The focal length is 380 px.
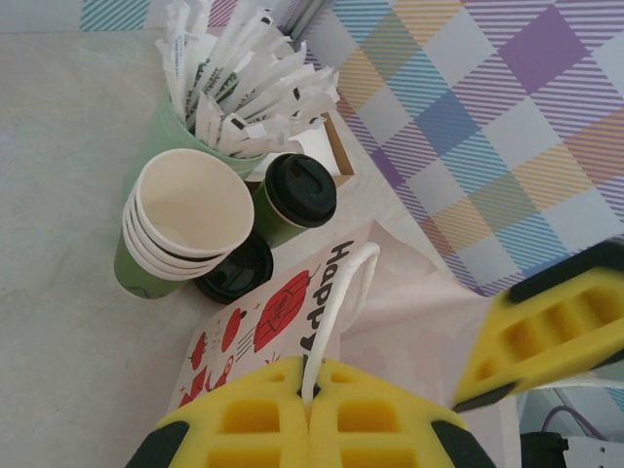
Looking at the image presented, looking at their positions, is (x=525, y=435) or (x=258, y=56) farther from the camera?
(x=525, y=435)

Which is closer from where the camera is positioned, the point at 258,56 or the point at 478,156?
the point at 258,56

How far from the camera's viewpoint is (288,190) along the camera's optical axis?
390 millimetres

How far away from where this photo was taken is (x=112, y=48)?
1.601ft

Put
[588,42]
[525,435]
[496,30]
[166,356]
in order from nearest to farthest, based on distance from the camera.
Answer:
[166,356] → [525,435] → [588,42] → [496,30]

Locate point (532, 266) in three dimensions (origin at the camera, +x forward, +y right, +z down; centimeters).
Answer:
(70.2, 41.8, 5.8)

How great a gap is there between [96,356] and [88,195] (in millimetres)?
164

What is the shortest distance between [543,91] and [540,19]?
3.95 inches

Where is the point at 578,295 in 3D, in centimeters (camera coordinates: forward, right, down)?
(11.1, 8.0, 1.8)

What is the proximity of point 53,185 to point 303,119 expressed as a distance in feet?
0.873

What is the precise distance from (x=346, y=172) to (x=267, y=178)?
20.9cm

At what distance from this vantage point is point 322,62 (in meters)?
0.788

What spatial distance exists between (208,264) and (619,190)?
632 millimetres

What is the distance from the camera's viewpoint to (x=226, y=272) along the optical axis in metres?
0.424

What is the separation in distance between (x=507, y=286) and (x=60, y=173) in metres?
0.756

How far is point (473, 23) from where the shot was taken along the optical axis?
60.5 cm

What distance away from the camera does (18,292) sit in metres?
0.325

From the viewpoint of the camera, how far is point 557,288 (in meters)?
0.114

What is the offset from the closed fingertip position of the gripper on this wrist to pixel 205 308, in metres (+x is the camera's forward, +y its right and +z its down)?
(0.322, -0.111, 0.044)

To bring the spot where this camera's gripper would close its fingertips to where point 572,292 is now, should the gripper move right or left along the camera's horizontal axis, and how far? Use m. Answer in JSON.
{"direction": "right", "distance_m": 0.078}

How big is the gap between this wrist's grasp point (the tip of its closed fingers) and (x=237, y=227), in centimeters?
22.5

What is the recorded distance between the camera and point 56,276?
13.64 inches

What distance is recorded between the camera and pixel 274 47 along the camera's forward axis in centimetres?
32.3

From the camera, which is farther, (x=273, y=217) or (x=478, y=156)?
(x=478, y=156)

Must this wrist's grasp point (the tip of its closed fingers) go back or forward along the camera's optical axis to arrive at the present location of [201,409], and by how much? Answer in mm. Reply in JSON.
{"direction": "back", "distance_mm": 26}

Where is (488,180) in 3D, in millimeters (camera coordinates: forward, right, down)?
(688, 330, -98)

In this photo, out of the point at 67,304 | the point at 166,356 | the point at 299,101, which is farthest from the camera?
the point at 166,356
